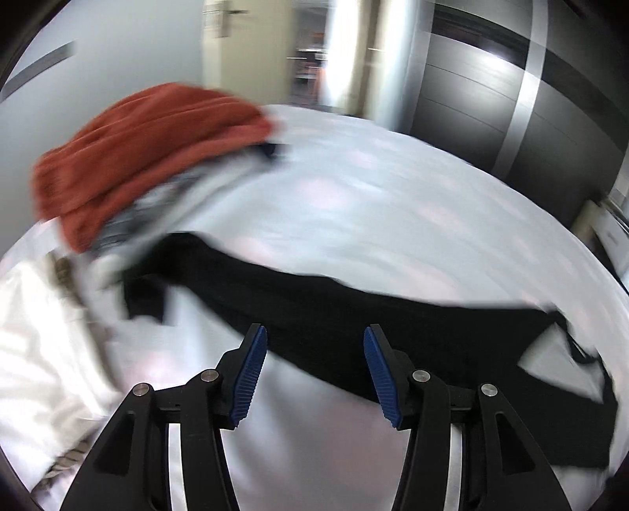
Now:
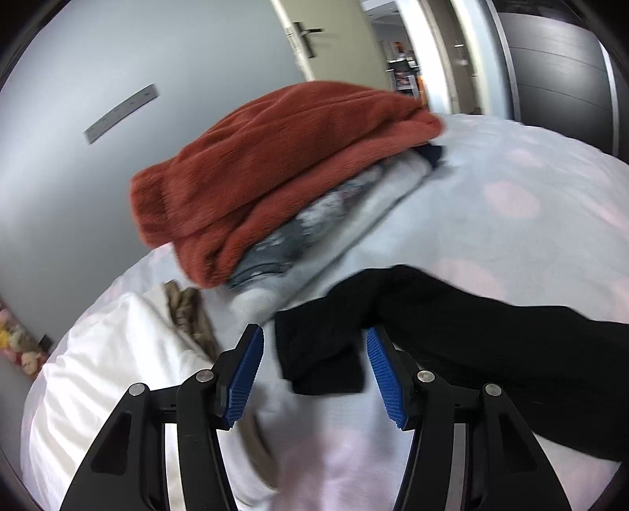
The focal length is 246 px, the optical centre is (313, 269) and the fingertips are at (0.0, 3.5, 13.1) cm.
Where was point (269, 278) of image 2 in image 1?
[116, 246]
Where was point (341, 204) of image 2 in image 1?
[171, 193]
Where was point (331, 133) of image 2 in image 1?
[172, 137]
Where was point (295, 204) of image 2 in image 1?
[138, 192]
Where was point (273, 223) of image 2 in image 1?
[122, 205]
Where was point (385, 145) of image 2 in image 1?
[213, 147]
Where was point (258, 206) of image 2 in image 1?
[113, 193]
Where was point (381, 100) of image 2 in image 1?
[219, 110]
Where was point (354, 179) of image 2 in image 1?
[183, 173]
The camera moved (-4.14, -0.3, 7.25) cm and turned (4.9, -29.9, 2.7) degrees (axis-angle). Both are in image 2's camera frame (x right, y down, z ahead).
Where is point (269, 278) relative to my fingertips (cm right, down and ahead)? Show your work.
Same point in image 1: (116, 246)
Lens distortion: too large to triangulate
Depth by eye ≈ 17.5 cm
Right of the camera = (x - centre x) * depth / focal length = (269 - 313) * 17.5 / 246 = -3.1 cm
Down from the camera = (y - centre y) * depth / focal length = (278 - 269) * 17.5 / 246 = 0.6 cm
From the fingertips = (right, down, depth) - fingertips = (-3.1, 0.6, 17.5) - (0.0, 3.5, 13.1) = (-3.1, -2.9, 4.4) cm
Between the fingers? no
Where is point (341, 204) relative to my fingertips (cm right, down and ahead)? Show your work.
Same point in image 1: (171, 193)
Lens distortion: too large to triangulate
Depth by eye ≈ 19.1 cm
Right of the camera = (x - centre x) * depth / focal length = (341 - 313) * 19.1 / 246 = 2.2 cm
Down from the camera = (y - centre y) * depth / focal length = (204 - 269) * 19.1 / 246 = -5.0 cm
From the fingertips = (right, down, depth) - fingertips = (2.2, -5.0, 19.1) - (0.0, 3.5, 13.1) = (2.2, -8.5, 6.0) cm
Between the fingers? no
